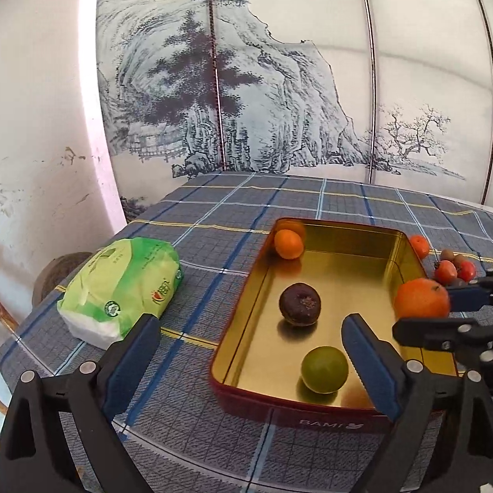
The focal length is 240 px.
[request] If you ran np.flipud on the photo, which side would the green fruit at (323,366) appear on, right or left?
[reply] right
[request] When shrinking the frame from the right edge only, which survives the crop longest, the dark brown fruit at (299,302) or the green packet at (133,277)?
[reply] the green packet
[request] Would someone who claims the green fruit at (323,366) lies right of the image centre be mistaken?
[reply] no
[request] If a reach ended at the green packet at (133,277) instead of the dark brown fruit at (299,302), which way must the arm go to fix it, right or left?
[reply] right
